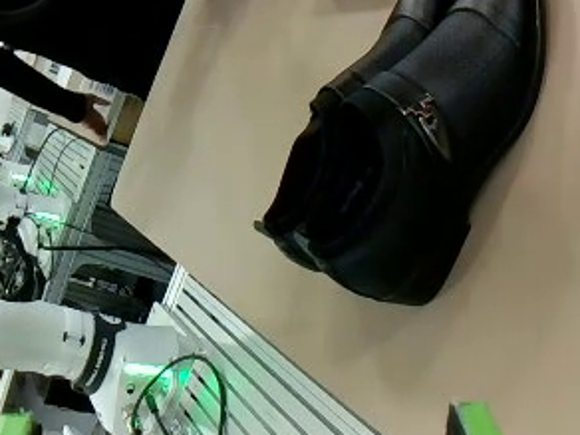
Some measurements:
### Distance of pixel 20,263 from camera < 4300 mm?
Yes.

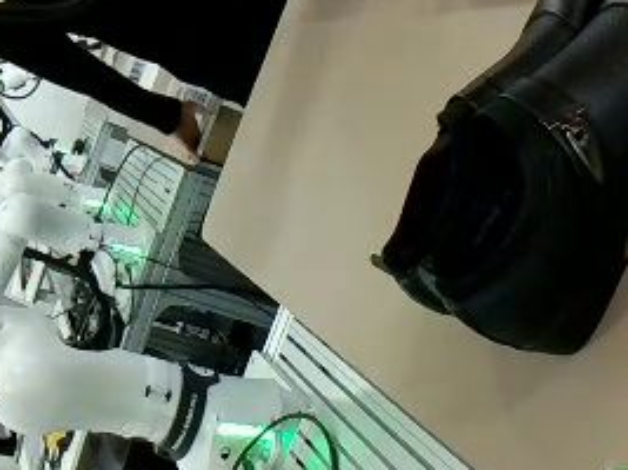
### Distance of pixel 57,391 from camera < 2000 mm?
Yes.

